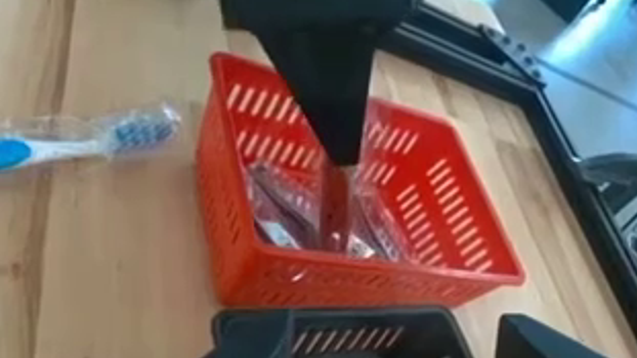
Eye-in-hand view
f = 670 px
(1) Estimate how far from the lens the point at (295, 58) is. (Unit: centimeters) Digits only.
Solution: 25.9
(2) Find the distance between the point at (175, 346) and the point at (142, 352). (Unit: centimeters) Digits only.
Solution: 1.4
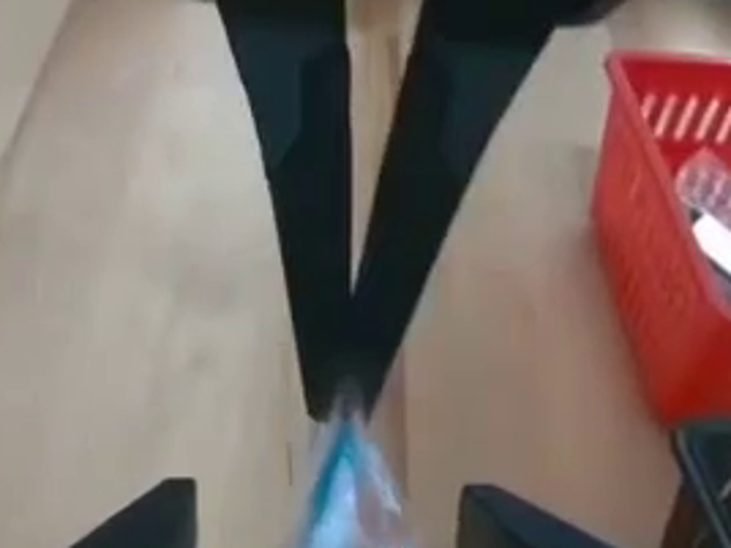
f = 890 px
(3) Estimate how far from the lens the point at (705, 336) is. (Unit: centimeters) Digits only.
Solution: 22.6
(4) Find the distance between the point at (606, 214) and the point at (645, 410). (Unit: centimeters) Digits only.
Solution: 6.7
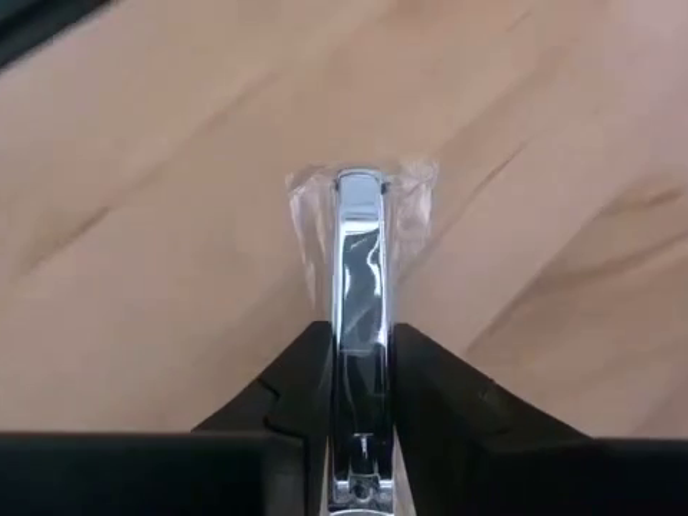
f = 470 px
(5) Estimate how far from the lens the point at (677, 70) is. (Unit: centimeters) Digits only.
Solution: 15.5
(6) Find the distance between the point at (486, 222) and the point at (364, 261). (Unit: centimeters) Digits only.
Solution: 4.8
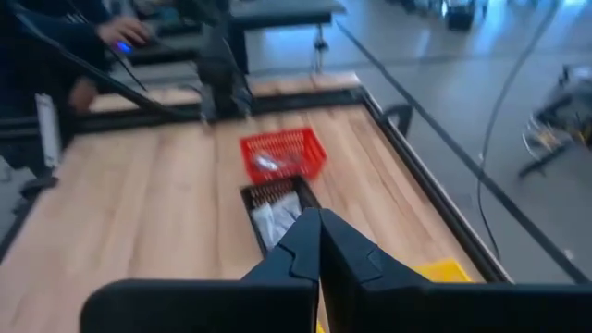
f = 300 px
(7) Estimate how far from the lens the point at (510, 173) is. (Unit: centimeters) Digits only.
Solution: 185.7
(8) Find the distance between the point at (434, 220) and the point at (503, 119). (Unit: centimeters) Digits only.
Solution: 228.8
